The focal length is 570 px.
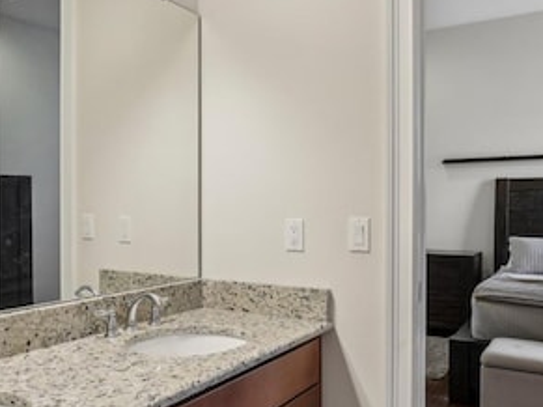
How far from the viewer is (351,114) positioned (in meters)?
1.93

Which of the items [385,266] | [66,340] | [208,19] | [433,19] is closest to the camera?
[66,340]

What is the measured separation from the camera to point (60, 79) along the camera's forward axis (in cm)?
174

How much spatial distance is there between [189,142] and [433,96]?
4098 millimetres

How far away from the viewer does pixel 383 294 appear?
1869 millimetres

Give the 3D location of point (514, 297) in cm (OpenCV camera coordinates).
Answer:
(136, 54, 341)

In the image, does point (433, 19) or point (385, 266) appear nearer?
point (385, 266)

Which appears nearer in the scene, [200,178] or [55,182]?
[55,182]

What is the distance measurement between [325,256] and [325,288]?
0.11 meters

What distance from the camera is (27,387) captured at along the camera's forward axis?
1.15m

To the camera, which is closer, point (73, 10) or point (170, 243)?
point (73, 10)

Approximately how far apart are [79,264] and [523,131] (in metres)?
4.65

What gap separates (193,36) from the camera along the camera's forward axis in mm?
2189

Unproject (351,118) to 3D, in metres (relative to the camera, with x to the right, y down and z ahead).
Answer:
(0.26, -0.28, 1.93)

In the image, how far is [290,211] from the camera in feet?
6.64

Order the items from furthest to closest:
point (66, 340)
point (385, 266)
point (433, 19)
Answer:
point (433, 19) → point (385, 266) → point (66, 340)

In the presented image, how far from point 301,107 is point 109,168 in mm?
701

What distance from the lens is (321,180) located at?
1972 mm

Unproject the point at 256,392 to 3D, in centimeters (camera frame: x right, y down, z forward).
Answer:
(-5, 51, 151)

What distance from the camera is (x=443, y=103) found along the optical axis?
5.68 m

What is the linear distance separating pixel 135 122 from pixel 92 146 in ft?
0.74

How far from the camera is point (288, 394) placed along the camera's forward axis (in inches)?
67.0

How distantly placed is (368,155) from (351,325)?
22.2 inches
